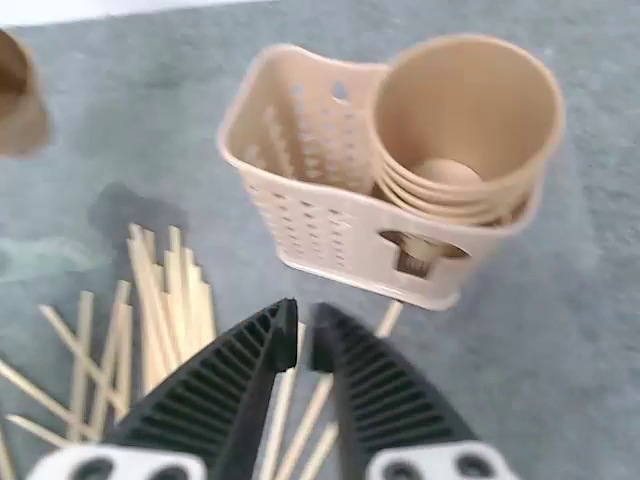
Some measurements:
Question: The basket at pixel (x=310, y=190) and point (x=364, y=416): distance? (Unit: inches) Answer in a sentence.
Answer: The actual distance between the basket at pixel (x=310, y=190) and point (x=364, y=416) is close to 5.1 in.

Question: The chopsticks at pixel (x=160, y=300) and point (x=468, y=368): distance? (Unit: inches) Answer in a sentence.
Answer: The actual distance between the chopsticks at pixel (x=160, y=300) and point (x=468, y=368) is close to 9.2 in.

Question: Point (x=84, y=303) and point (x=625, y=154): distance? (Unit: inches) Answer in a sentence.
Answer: The actual distance between point (x=84, y=303) and point (x=625, y=154) is close to 17.8 in.

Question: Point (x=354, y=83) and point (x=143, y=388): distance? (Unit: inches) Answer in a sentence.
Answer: The actual distance between point (x=354, y=83) and point (x=143, y=388) is close to 10.2 in.

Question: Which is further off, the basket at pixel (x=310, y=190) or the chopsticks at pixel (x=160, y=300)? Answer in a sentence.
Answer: In terms of distance to the camera, between the basket at pixel (x=310, y=190) and the chopsticks at pixel (x=160, y=300) the larger belongs to the chopsticks.

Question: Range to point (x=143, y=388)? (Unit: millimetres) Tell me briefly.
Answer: The depth of point (x=143, y=388) is 331 mm.

